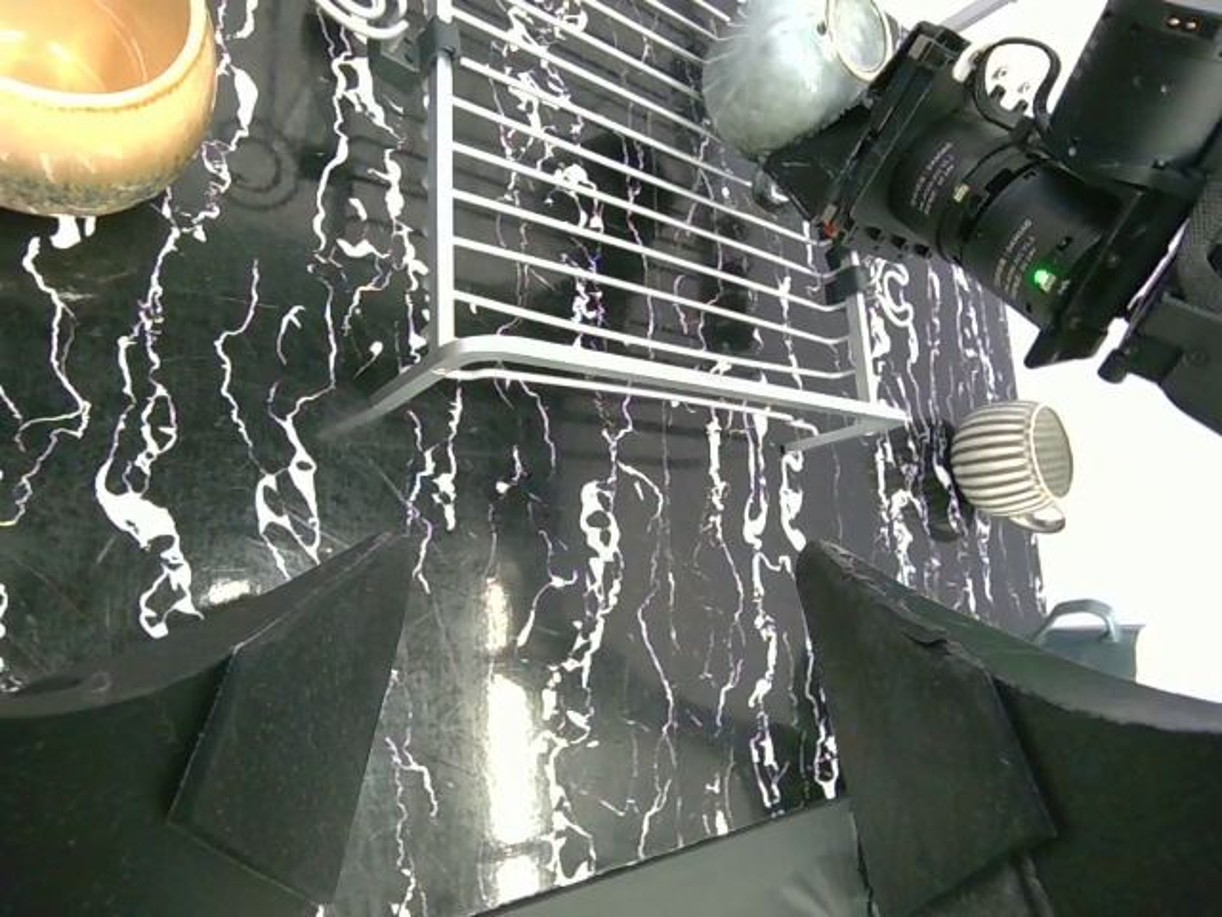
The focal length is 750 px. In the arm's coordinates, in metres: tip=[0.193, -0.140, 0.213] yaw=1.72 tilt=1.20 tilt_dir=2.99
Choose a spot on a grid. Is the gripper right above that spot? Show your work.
Grid: at (653, 226)
Where the gripper would land: (298, 597)
Gap right in the picture ~ 0.191 m
Gap up in the picture ~ 0.243 m
Picture right, in the arm's axes = (cos(yaw), sin(yaw)) = (cos(1.72), sin(1.72)) = (-0.149, 0.989)
Picture up, in the arm's axes = (-sin(yaw), cos(yaw)) = (-0.989, -0.149)
Move = gap right * picture right + gap up * picture up = 0.191 * (-0.149, 0.989) + 0.243 * (-0.989, -0.149) = (-0.269, 0.153) m
Goal = tip + move = (0.193, -0.140) + (-0.269, 0.153) = (-0.076, 0.013) m
Length of the move = sqrt((-0.269)**2 + 0.153**2) = 0.309 m
Lined up (within 0.02 m)? 0.309 >= 0.02, so no
